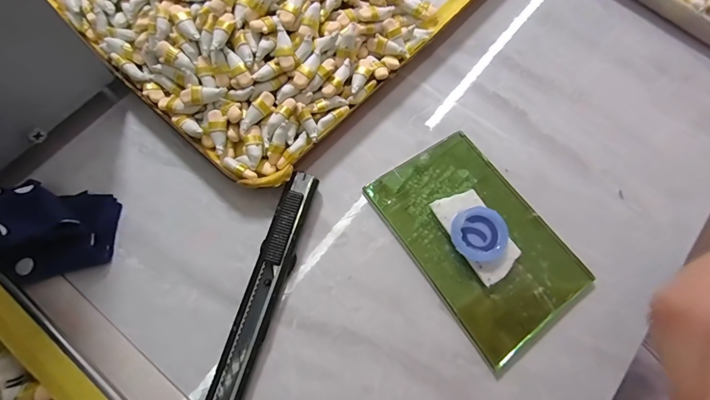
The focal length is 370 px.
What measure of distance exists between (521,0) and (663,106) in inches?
4.18

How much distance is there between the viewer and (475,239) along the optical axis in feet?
0.600

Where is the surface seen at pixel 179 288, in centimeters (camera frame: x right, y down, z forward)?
(-8.3, 4.2, 17.6)

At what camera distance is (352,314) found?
6.93 inches

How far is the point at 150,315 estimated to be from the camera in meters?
0.172

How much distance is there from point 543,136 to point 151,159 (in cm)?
21.3

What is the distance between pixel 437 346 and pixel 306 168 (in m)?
0.109

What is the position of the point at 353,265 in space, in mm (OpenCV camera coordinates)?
(-1, 32, 183)

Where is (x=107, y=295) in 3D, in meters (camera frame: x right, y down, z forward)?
(-0.116, 0.044, 0.174)

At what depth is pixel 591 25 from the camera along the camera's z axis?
234 mm

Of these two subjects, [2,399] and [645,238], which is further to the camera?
[645,238]

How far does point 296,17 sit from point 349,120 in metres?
0.057

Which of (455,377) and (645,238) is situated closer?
(455,377)

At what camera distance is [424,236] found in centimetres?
18.5

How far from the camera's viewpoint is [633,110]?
0.219 m

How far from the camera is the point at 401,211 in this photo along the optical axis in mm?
189

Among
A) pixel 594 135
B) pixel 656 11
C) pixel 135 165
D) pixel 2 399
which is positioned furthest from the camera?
pixel 656 11

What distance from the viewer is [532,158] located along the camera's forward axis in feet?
0.674

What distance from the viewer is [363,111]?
0.205m

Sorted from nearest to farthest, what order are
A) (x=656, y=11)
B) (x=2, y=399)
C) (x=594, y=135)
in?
(x=2, y=399) → (x=594, y=135) → (x=656, y=11)

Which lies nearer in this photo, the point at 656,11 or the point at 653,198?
the point at 653,198

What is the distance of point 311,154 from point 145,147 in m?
0.087

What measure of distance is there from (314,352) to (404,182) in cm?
9.4
